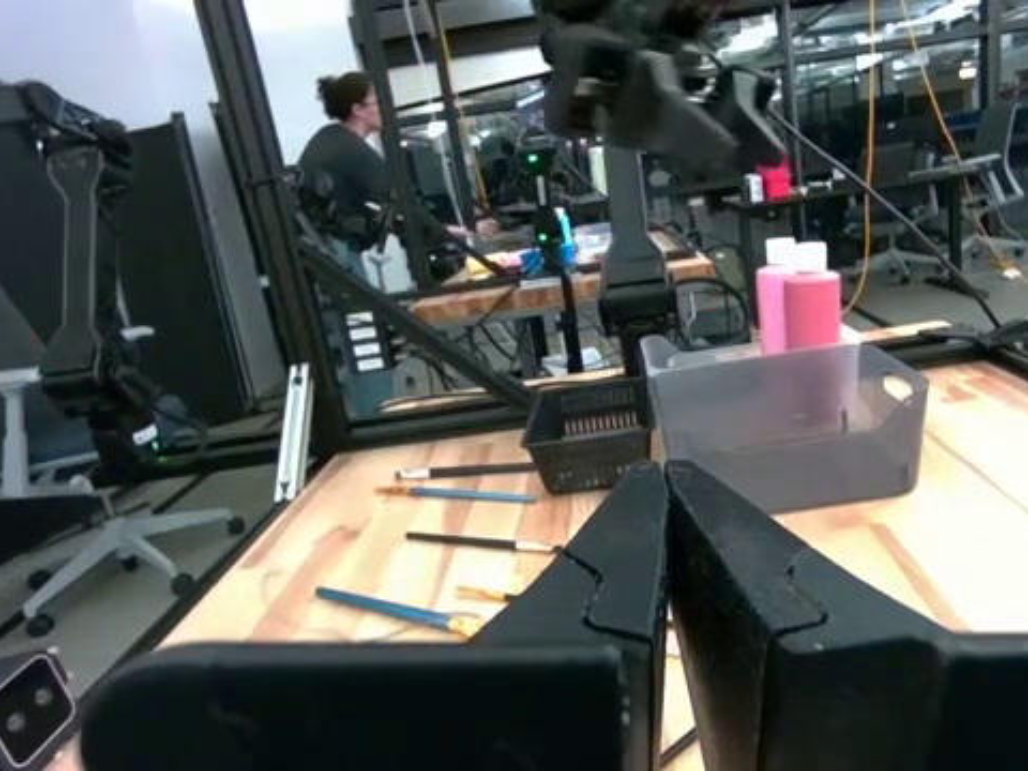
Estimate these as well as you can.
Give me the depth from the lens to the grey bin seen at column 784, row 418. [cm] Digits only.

61.8

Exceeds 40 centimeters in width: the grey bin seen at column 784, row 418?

No

